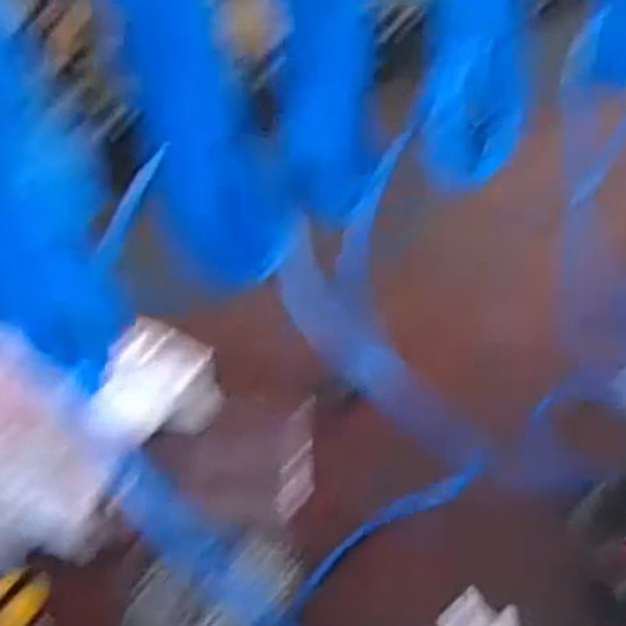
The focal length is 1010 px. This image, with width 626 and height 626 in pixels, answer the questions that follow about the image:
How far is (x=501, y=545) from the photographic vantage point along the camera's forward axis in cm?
82.7

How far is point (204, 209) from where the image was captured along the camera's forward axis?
0.63m

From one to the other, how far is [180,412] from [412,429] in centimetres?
25.7

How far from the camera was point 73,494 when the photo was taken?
92.2 cm

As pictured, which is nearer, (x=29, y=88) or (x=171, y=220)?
(x=29, y=88)

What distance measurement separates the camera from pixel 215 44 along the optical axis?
0.58 metres

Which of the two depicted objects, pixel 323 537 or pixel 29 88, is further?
pixel 323 537

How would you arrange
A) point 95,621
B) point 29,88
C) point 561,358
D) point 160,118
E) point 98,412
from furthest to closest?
1. point 561,358
2. point 98,412
3. point 95,621
4. point 160,118
5. point 29,88

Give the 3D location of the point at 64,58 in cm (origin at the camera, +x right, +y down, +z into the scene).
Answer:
(-12.5, -12.8, 52.4)

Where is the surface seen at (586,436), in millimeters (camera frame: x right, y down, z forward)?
(266, 120, 963)

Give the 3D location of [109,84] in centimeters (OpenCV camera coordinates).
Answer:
(-10.8, -12.2, 55.4)

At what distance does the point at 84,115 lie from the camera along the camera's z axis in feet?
1.79

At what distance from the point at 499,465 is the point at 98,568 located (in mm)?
360

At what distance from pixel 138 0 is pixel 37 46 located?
66 mm

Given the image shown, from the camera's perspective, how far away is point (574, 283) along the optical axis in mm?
1130

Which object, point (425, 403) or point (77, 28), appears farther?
point (425, 403)

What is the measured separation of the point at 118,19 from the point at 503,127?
282 mm

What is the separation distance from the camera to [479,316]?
3.686 ft

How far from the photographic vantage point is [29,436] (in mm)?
932

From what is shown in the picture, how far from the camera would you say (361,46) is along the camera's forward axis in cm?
65.0

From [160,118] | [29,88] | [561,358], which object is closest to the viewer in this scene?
[29,88]

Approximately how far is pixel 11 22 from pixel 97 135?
81 mm

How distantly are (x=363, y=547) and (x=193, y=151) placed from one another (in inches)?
15.53
